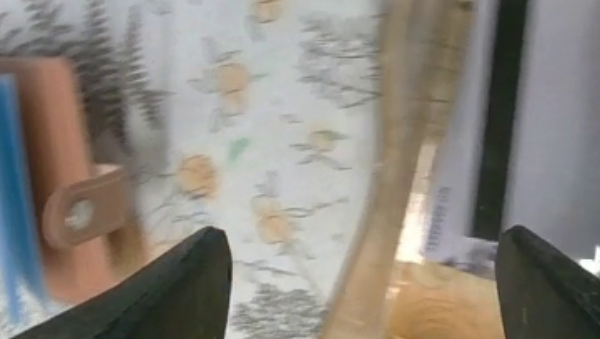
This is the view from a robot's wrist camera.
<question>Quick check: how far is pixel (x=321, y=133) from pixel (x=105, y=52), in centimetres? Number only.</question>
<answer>9.9</answer>
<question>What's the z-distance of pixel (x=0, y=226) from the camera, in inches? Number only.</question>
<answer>11.1</answer>
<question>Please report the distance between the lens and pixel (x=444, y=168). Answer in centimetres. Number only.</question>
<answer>24.8</answer>
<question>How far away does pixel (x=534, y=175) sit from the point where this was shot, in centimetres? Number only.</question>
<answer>23.4</answer>
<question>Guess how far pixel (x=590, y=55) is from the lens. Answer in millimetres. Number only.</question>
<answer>217</answer>
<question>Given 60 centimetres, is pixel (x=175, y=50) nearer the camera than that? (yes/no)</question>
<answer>yes</answer>
